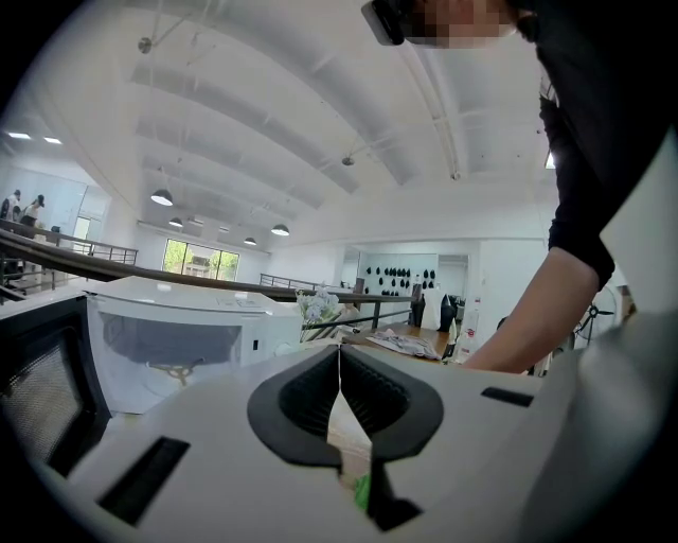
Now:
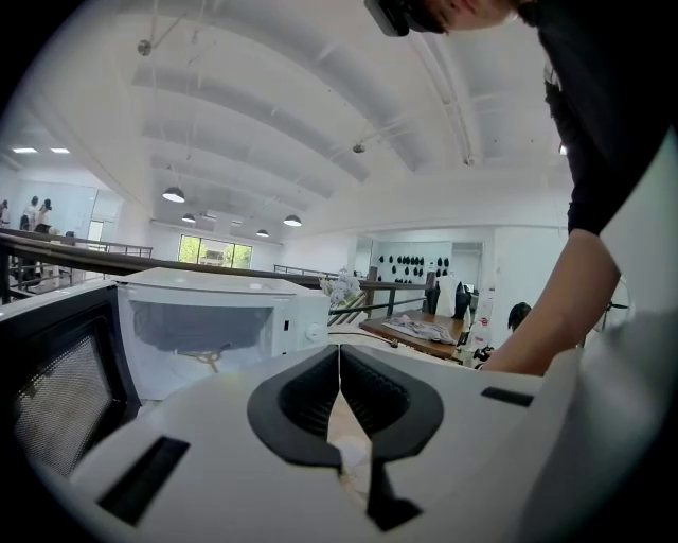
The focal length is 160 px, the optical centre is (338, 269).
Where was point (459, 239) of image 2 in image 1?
[445, 251]
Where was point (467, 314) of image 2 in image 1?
[453, 326]
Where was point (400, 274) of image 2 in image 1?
[387, 285]
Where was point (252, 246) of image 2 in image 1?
[239, 254]
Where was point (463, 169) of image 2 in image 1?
[450, 183]
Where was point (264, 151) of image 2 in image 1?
[255, 158]
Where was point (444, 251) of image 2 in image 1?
[430, 263]
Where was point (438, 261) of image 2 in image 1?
[424, 273]
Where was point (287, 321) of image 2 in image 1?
[256, 341]
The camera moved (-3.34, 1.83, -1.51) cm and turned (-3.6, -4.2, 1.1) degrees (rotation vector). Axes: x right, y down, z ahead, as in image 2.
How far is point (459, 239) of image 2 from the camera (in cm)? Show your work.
In image 1: (445, 251)
Lens distortion: too large to triangulate
Depth ~ 367.3 cm
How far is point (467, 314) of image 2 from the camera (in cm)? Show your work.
In image 1: (453, 326)
Lens distortion: too large to triangulate
Depth ~ 142.9 cm
